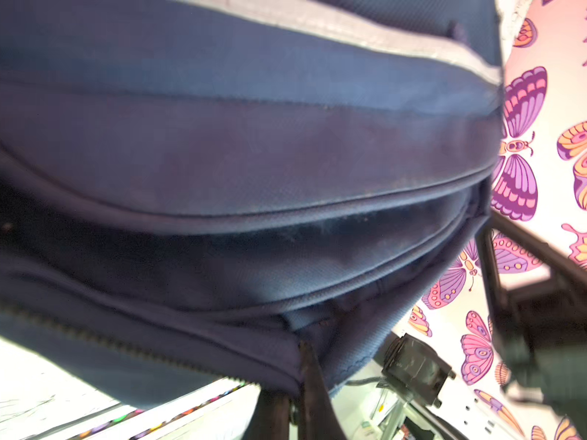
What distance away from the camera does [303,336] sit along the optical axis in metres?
0.114

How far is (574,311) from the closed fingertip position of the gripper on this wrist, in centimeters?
18.2

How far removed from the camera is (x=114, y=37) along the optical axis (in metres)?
0.049

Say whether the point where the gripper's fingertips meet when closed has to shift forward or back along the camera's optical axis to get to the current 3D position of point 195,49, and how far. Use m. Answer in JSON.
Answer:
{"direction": "back", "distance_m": 0.041}

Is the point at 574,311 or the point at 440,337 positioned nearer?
the point at 574,311

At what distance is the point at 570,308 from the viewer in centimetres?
15.5

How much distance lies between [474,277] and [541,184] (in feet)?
0.798

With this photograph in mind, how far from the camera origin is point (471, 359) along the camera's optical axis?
0.634m

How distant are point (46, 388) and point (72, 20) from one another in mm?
227

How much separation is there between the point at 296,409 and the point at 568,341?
183mm

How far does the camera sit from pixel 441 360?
0.409 meters

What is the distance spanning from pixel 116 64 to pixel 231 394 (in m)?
0.341

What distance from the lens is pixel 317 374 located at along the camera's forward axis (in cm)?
7.6

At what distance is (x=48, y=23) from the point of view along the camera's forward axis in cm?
4.6

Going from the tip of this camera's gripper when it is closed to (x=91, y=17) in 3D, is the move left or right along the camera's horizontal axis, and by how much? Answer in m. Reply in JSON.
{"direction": "left", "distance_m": 0.038}

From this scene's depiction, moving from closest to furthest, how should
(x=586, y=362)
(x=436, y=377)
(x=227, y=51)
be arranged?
(x=227, y=51)
(x=586, y=362)
(x=436, y=377)

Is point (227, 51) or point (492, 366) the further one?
point (492, 366)

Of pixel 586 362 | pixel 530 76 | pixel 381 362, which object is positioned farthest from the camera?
pixel 530 76

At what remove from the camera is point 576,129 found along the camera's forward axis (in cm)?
52.1

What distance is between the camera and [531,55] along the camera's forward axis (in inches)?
22.59

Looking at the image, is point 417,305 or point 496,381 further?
point 417,305

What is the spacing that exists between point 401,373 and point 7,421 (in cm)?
45.4

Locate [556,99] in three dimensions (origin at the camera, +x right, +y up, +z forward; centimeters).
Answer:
(58.0, 24.8, 54.2)

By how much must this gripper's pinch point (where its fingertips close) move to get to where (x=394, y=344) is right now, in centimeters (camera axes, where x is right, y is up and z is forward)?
(17.9, -15.6, 34.4)

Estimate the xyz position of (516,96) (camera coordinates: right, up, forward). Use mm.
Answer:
(536, 277, 589)

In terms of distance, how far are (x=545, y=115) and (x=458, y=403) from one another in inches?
23.63

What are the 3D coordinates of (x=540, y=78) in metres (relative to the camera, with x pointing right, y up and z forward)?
(0.566, 0.304, 0.562)
